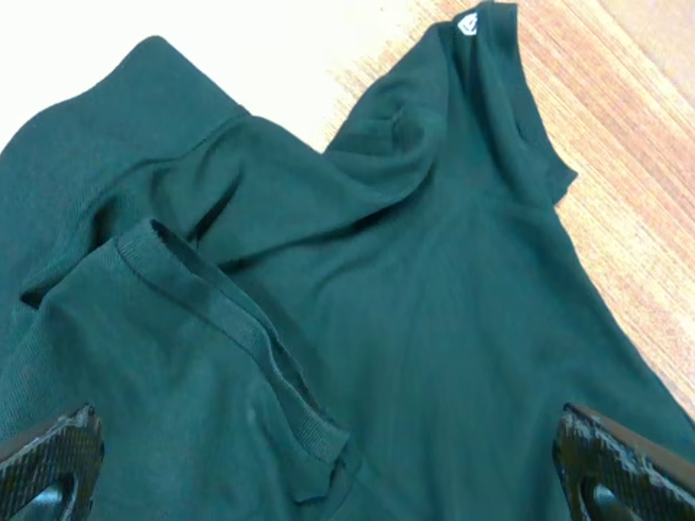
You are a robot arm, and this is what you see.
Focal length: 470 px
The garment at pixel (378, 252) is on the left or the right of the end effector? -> Right
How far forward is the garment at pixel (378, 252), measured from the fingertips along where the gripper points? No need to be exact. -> 17 centimetres
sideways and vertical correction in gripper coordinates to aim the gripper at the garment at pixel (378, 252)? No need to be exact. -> Right 3 centimetres; down 4 centimetres
